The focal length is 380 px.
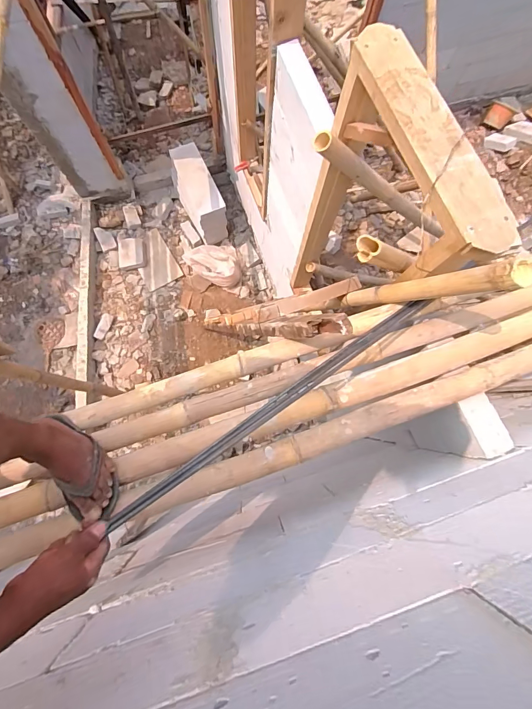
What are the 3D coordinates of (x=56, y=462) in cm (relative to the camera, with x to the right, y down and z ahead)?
(-41.8, 19.7, 78.1)

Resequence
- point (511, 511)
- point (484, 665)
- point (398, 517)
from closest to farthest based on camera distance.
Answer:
1. point (484, 665)
2. point (511, 511)
3. point (398, 517)

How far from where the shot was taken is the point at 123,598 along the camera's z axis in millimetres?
894

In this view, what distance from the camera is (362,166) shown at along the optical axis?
1.03 meters

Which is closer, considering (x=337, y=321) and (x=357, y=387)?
(x=337, y=321)

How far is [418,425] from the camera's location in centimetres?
145.0

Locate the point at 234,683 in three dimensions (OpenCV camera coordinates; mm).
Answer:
(-37, 349, 483)

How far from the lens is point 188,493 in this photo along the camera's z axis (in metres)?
0.84

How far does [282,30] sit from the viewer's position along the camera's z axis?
3.662ft

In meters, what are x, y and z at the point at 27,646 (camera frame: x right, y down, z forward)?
(-0.472, 0.550, 0.828)

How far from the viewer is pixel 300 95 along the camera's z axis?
1263 mm

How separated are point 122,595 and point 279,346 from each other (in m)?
0.64

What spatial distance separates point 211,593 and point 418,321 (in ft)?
2.44

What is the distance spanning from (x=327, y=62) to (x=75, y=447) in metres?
1.62

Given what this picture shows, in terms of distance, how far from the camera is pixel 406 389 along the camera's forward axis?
36.75 inches

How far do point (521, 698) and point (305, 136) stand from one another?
1529 mm

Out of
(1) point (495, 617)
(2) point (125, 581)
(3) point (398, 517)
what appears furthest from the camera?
(2) point (125, 581)

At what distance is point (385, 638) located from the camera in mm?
473

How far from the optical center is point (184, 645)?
606 millimetres

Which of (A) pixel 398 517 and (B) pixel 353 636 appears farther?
(A) pixel 398 517

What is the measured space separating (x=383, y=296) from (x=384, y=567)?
22.26 inches

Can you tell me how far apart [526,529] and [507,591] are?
0.518ft

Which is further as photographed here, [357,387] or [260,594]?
[357,387]
